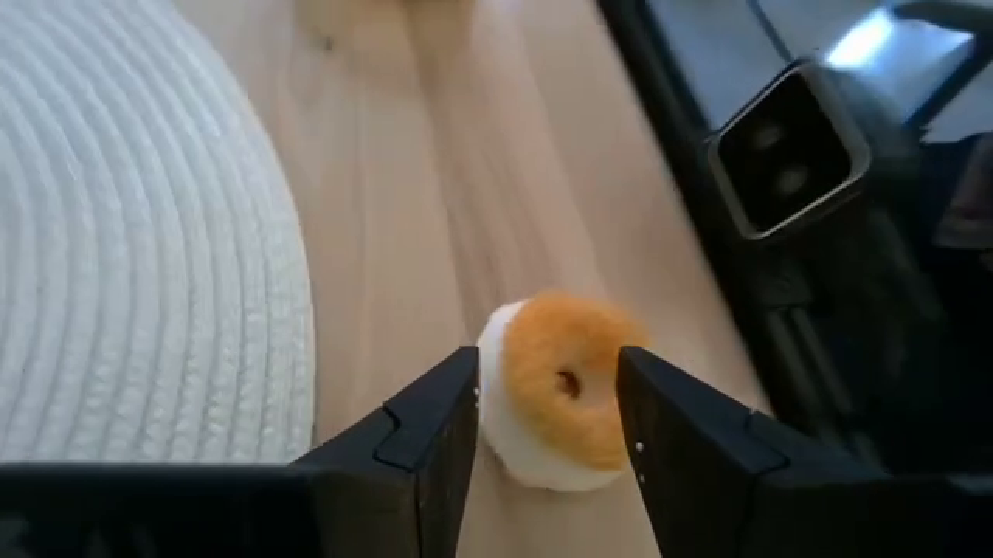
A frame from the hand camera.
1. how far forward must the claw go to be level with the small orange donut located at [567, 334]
For the fingertips to be even with the small orange donut located at [567, 334], the arm must advance 1.2 cm.
